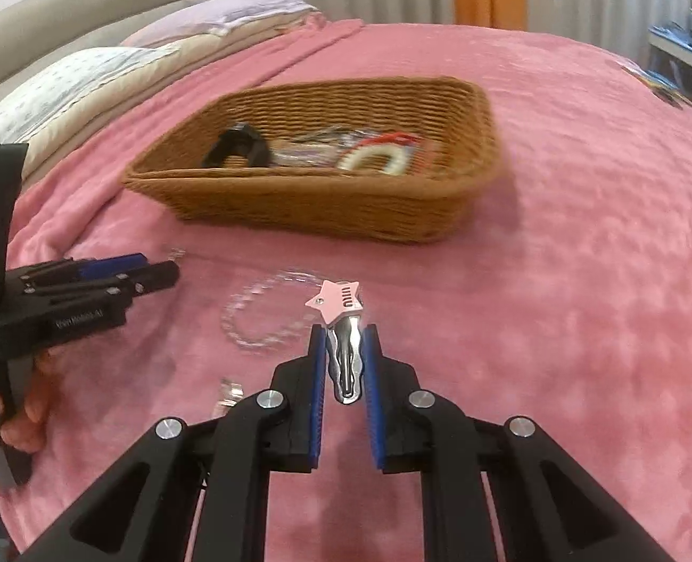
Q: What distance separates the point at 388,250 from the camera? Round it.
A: That's 20 cm.
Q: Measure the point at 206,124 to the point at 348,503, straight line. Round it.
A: Approximately 35 cm.
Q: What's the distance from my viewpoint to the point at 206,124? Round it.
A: Approximately 30 cm.
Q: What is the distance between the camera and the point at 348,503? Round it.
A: 11 cm from the camera.
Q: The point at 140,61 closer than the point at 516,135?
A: no
